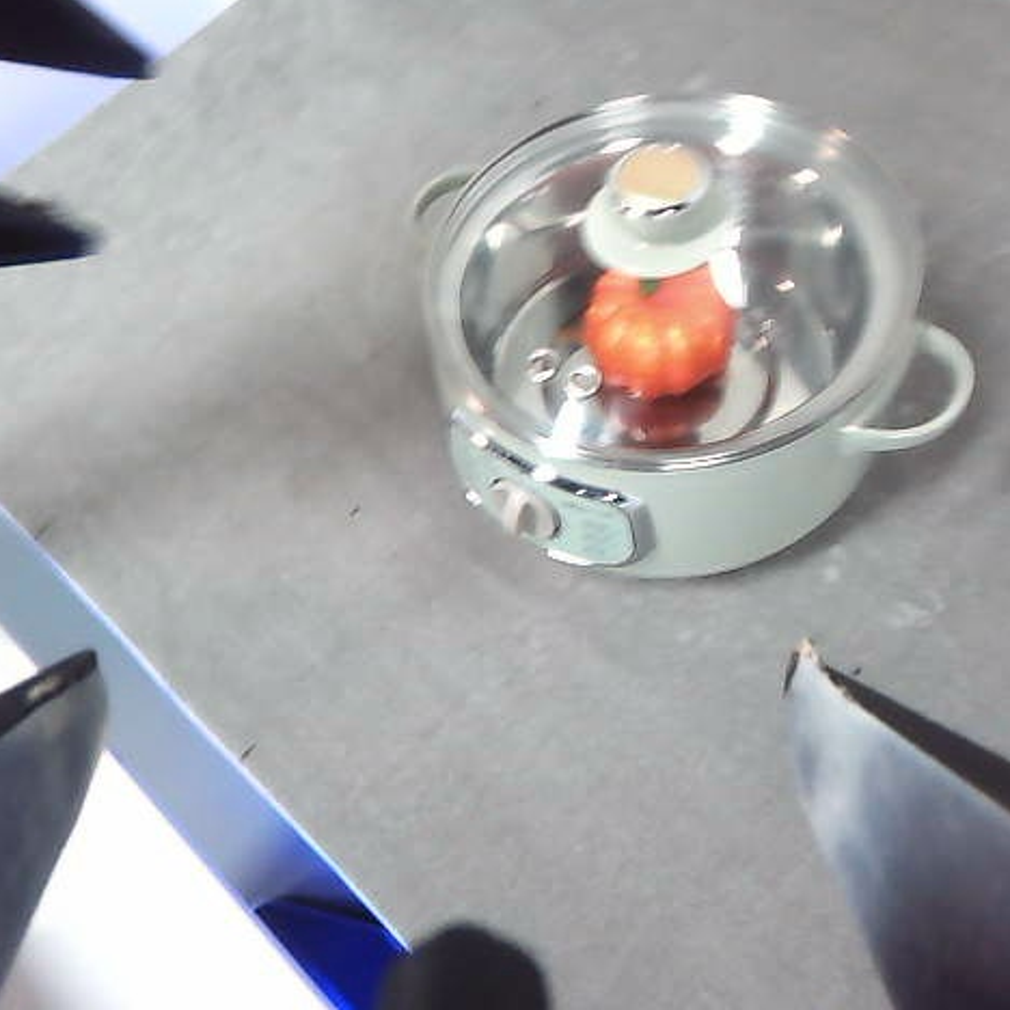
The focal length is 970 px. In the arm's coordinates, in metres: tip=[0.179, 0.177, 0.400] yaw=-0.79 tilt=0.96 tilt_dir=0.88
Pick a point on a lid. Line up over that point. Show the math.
Lid: pixel (810, 231)
Going straight down, the gripper lands at: (554, 1001)
Gap right in the picture ≈ 0.156 m
Gap up in the picture ≈ 0.339 m
Picture right, in the arm's axes = (cos(yaw), sin(yaw)) = (cos(-0.79), sin(-0.79)) = (0.704, -0.710)
Picture up, in the arm's axes = (-sin(yaw), cos(yaw)) = (0.710, 0.704)
Move = gap right × picture right + gap up × picture up = 0.156 × (0.704, -0.710) + 0.339 × (0.710, 0.704) = (0.351, 0.128) m
Target = tip + move = (0.179, 0.177) + (0.351, 0.128) = (0.530, 0.305) m
Distance to move = √(0.351² + 0.128²) = 0.374 m
Lined up to begin with (within 0.02 m)? 0.374 ≥ 0.02, so no
